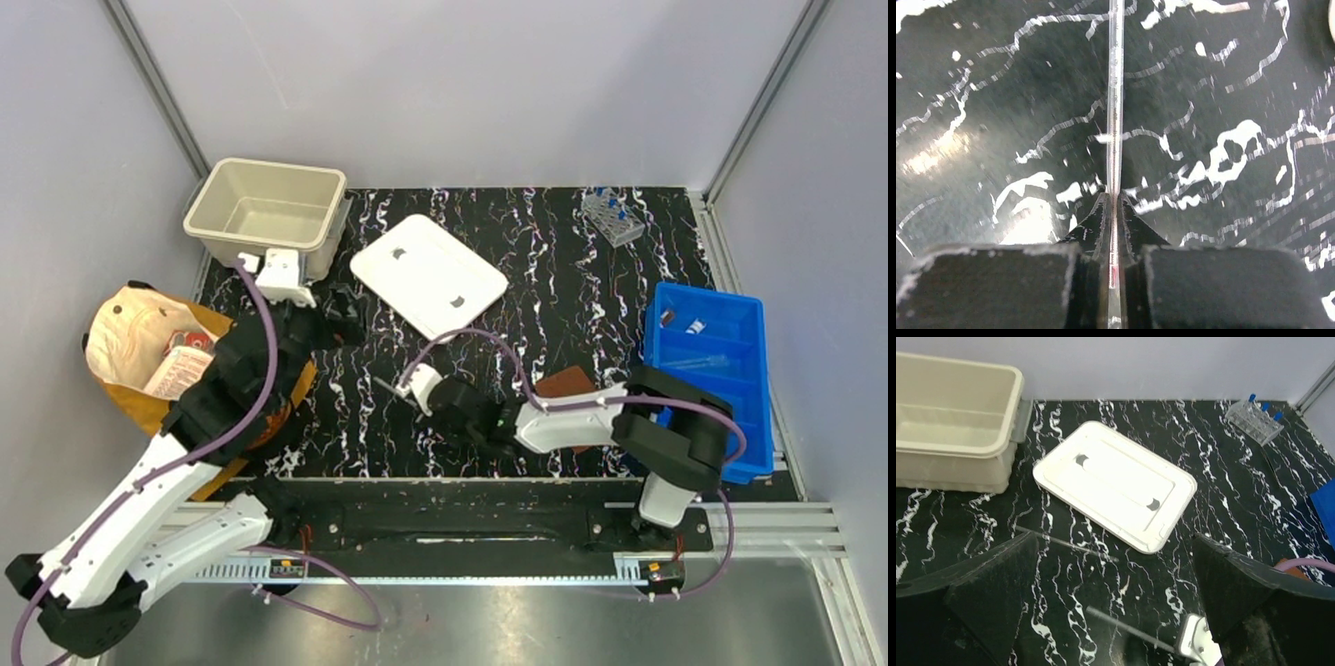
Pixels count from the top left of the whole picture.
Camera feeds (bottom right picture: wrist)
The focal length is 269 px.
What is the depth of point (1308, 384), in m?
0.803
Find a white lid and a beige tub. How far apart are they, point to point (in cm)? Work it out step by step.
White lid: pixel (1115, 484), depth ≈ 55.5 cm
Beige tub: pixel (950, 419), depth ≈ 56.0 cm
Difference across the image ≈ 37.5 cm
Depth difference = 56.0 − 55.5 = 0.5 cm
Distance = √(difference across the image² + depth difference²) = √(37.5² + 0.5²) = 37.5 cm
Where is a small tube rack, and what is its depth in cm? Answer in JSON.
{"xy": [1253, 411], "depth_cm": 73.5}
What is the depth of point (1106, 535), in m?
0.496
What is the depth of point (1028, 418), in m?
0.442
